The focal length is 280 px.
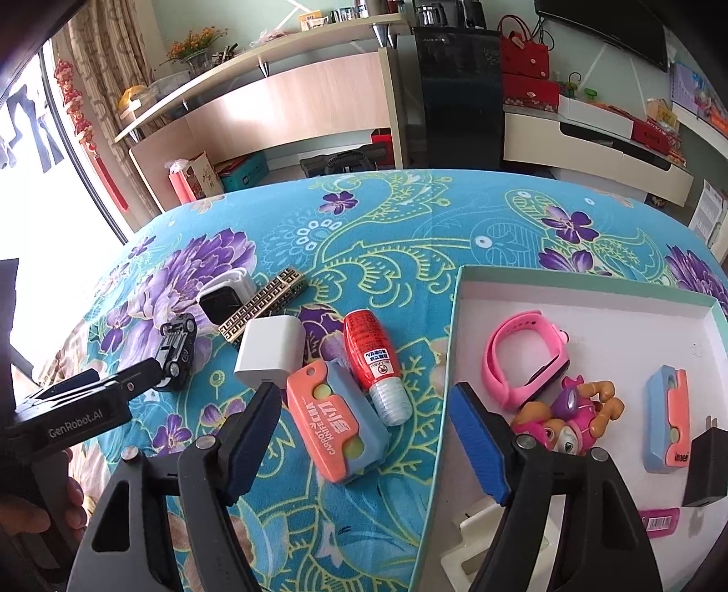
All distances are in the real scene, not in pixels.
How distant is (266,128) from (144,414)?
58.51 inches

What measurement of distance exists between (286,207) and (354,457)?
0.28 metres

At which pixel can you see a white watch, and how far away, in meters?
[225, 296], 0.205 meters

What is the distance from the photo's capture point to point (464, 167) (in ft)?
3.39

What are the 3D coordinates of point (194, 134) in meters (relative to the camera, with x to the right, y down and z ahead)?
(-0.996, -1.062, 1.179)

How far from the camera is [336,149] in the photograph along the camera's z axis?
1.40 m

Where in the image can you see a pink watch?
[523, 360]

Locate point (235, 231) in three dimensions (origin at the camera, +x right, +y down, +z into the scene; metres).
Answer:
(-0.156, -0.100, 0.306)

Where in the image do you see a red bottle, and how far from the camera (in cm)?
(373,360), 15.7 cm

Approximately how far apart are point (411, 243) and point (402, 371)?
4.55 inches

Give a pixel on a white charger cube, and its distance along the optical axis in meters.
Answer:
[271,355], 0.164 meters

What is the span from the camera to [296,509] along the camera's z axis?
12.3 centimetres

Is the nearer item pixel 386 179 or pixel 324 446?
pixel 324 446

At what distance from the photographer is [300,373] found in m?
0.16

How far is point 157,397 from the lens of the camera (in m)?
0.18

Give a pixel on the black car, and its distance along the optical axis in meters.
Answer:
(178, 355), 0.177 meters

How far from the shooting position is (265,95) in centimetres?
101.1

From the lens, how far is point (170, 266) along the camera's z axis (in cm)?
29.5

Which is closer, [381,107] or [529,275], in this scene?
[529,275]

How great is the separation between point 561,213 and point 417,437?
261 millimetres

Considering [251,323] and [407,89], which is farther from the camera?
[407,89]

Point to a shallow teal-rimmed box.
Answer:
(455,328)

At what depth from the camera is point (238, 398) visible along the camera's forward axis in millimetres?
174
